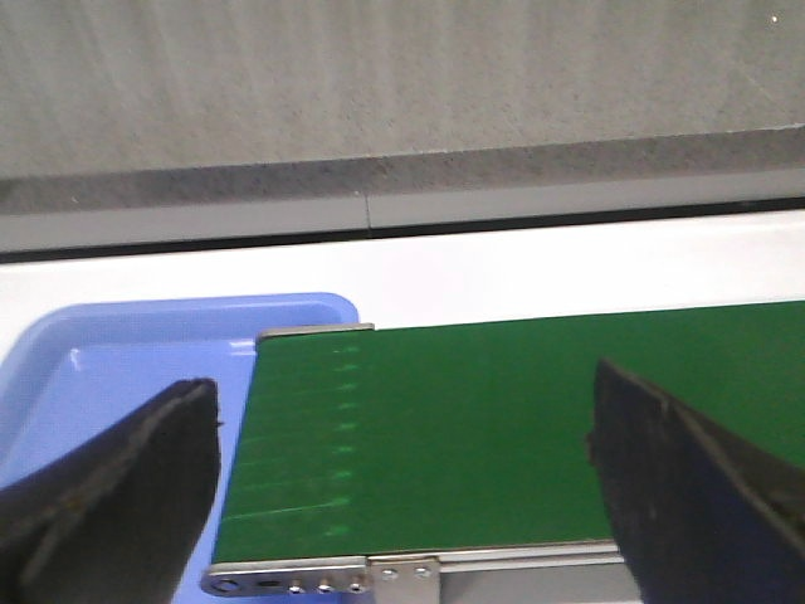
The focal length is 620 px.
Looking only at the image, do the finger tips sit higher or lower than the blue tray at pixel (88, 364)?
In the image, the finger tips appear lower than the blue tray at pixel (88, 364).
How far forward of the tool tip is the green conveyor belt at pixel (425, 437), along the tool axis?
0.191 m or so.
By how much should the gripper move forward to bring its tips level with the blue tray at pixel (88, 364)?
Roughly 0.334 m.
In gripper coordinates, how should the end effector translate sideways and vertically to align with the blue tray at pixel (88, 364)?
To center the blue tray at pixel (88, 364) on the tool axis, the gripper moves 0.237 m to the left and 0.160 m down.
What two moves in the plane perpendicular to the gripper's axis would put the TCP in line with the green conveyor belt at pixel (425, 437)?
Move the gripper 0.015 m to the right and 0.130 m down.
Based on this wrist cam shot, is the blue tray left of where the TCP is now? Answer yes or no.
Yes.
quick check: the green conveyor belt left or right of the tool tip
From what I can see, right.
